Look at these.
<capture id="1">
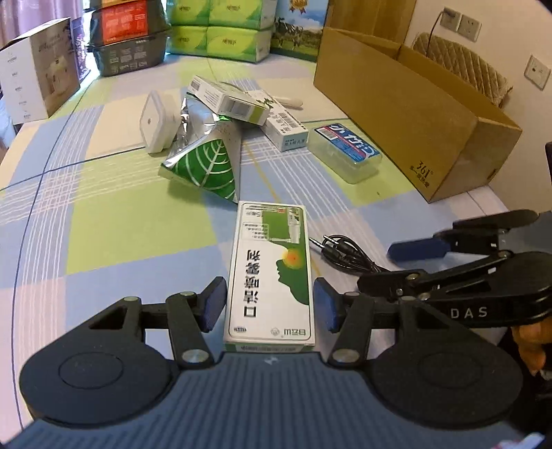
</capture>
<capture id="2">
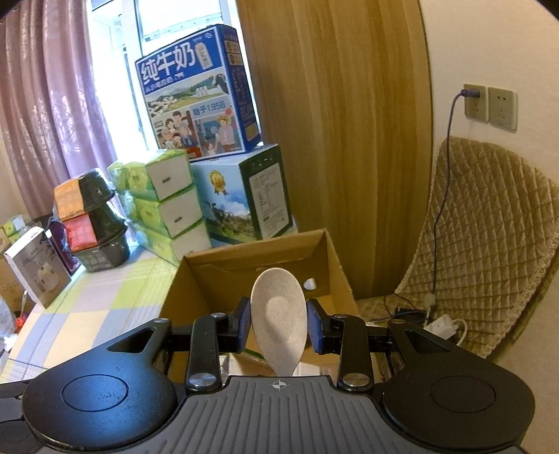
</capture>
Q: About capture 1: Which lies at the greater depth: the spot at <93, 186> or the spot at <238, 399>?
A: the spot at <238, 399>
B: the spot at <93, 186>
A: B: the spot at <93, 186>
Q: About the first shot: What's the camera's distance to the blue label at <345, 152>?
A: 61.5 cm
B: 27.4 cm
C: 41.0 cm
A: B: 27.4 cm
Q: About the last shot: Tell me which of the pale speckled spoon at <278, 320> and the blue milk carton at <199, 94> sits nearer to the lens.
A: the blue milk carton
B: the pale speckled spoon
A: B: the pale speckled spoon
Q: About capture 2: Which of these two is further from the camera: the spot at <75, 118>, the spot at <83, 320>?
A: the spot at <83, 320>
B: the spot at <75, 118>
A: B: the spot at <75, 118>
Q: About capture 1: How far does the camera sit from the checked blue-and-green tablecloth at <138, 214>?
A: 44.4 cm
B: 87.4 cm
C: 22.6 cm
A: C: 22.6 cm
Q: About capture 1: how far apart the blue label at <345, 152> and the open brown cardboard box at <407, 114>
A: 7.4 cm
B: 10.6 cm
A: B: 10.6 cm
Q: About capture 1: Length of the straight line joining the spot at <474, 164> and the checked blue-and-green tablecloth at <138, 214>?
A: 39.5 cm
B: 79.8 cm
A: A: 39.5 cm
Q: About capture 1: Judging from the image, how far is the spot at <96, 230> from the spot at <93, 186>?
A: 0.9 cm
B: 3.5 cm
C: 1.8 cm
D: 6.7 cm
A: D: 6.7 cm
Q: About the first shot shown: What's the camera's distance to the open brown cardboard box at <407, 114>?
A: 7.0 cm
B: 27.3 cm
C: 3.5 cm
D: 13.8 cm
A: B: 27.3 cm
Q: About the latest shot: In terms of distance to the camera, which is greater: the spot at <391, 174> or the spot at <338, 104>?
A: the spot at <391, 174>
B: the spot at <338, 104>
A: A: the spot at <391, 174>
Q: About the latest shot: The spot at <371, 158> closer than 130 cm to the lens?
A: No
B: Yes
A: B: Yes
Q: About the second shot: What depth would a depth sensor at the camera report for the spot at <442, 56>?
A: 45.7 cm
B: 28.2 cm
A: A: 45.7 cm
